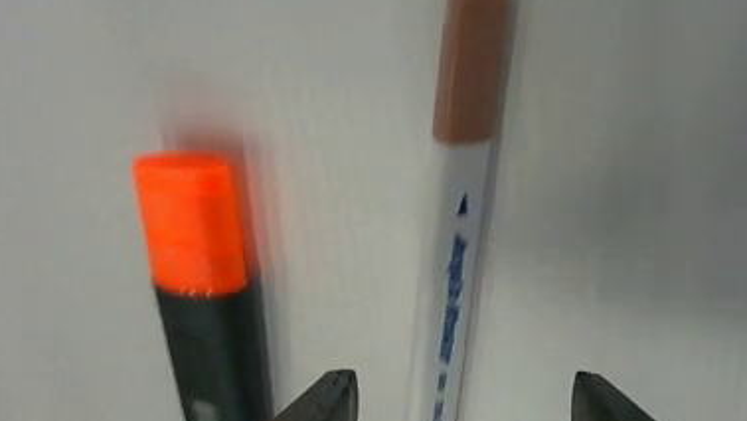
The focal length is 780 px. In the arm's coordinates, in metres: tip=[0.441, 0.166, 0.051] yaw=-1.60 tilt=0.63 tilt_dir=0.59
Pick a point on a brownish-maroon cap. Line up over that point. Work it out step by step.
Brownish-maroon cap: at (475, 28)
Where the gripper would land: (521, 321)
Offset right in the image: about -0.006 m
Offset up in the image: about 0.064 m
Image right, in the arm's axes = (cos(yaw), sin(yaw)) = (cos(-1.60), sin(-1.60)) = (-0.029, -1.000)
Image up, in the arm's axes = (-sin(yaw), cos(yaw)) = (1.000, -0.029)
Move = offset right * image right + offset up * image up = -0.006 * (-0.029, -1.000) + 0.064 * (1.000, -0.029) = (0.064, 0.004) m
Goal = tip + move = (0.441, 0.166) + (0.064, 0.004) = (0.505, 0.170) m
Length of the move = sqrt(0.064^2 + 0.004^2) = 0.064 m
Already lined up (within 0.02 m)? 0.064 >= 0.02, so no
